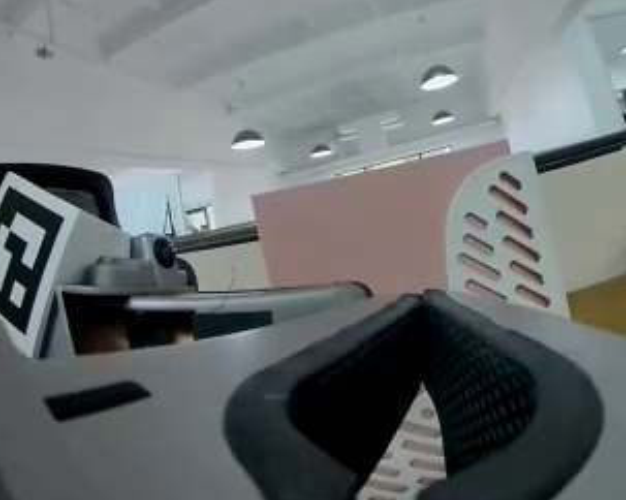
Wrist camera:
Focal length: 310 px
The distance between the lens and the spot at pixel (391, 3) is 326.1 centimetres.
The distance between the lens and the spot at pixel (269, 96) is 566.4 centimetres.
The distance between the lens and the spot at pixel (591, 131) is 212.3 centimetres.
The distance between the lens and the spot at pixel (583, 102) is 205.7 centimetres.
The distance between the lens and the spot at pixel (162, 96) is 507.3 centimetres.
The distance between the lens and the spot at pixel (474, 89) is 540.1 centimetres.
